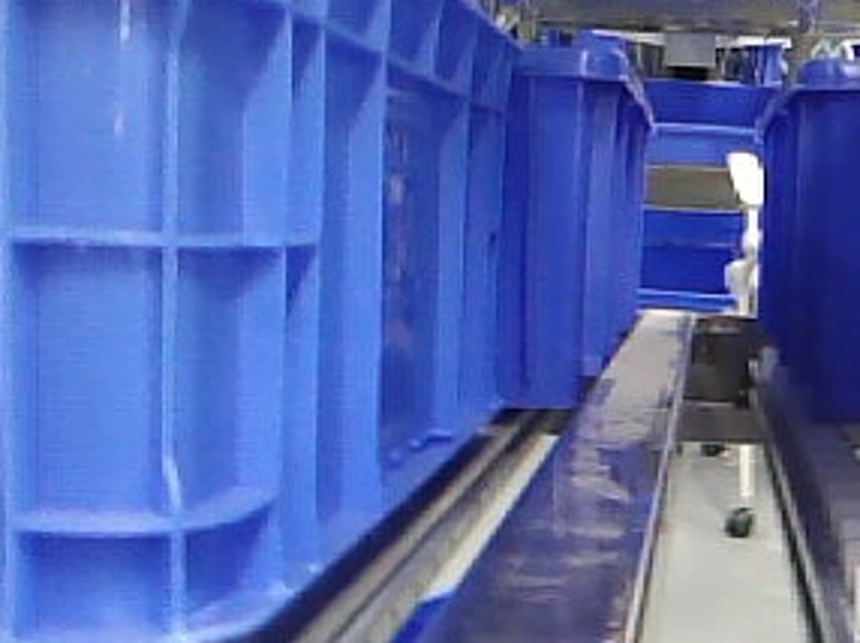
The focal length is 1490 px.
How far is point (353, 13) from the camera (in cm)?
36.8
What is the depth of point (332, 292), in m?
0.37
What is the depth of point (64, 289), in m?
0.28
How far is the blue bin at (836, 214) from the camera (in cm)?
71.4
